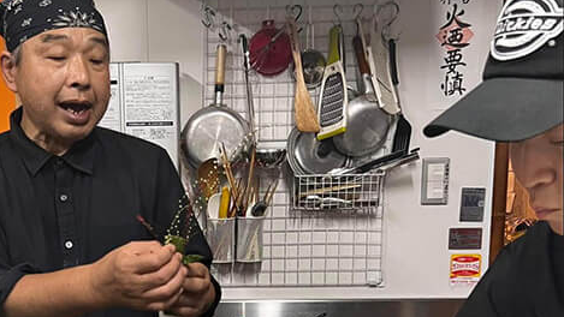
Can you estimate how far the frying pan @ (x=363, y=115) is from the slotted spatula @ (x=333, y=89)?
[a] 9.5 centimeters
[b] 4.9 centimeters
a
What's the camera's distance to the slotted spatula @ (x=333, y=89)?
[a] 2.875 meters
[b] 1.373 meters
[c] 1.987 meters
a
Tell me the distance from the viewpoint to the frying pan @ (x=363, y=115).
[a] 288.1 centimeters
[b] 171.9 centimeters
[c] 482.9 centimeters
a
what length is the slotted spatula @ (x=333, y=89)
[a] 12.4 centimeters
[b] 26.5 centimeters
b
